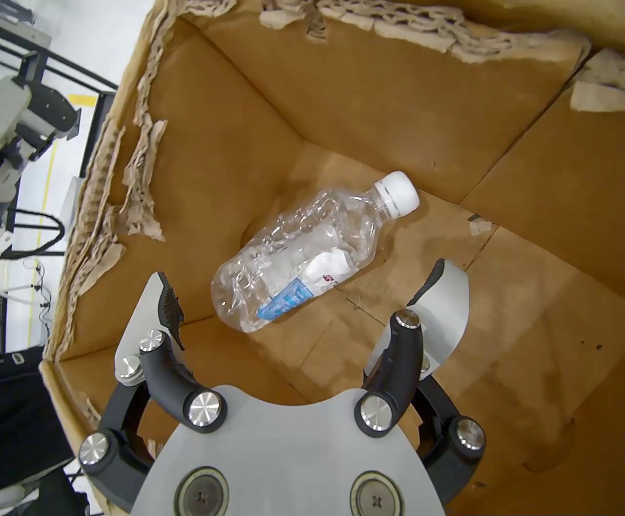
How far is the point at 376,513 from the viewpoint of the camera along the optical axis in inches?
1.81

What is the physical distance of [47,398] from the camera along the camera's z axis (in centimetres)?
57.3

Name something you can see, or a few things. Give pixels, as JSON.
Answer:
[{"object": "white cap", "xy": [399, 193]}]

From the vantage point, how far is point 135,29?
158.9cm

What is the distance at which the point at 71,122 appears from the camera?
0.881ft

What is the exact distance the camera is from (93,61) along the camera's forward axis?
1863 mm
